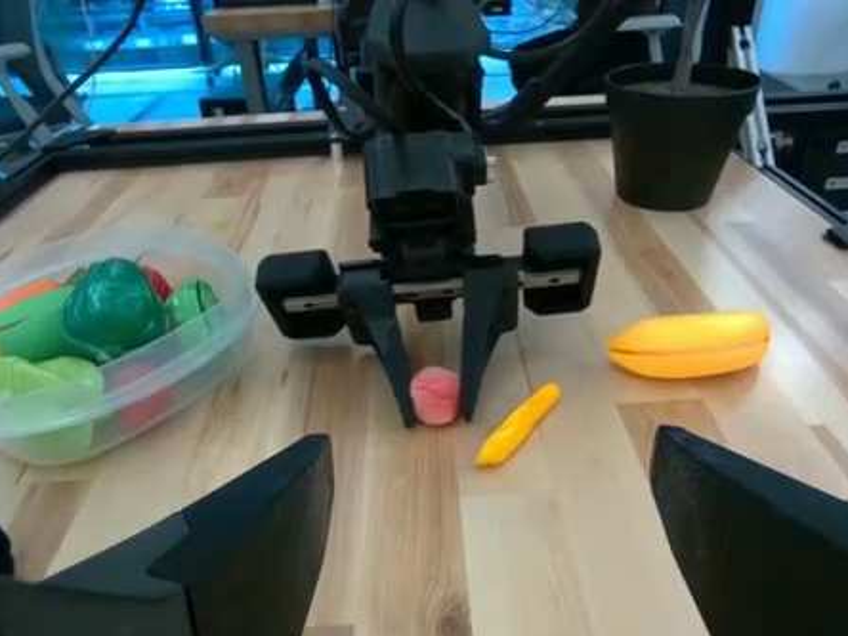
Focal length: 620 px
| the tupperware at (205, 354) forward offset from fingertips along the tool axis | 19.8 cm |
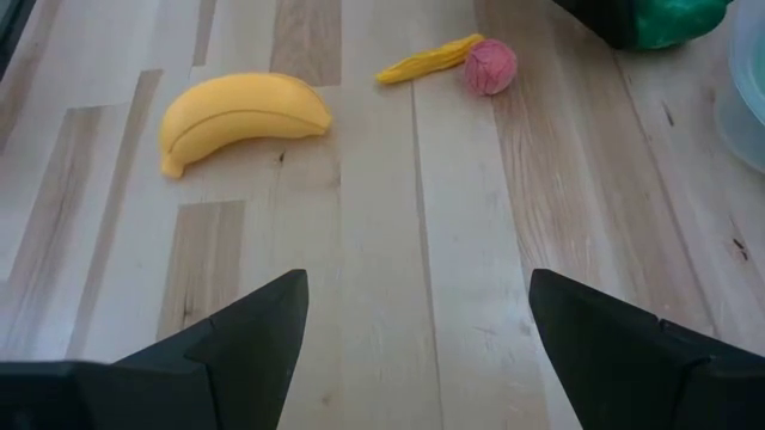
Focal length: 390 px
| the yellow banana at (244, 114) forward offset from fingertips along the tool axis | 11.0 cm |
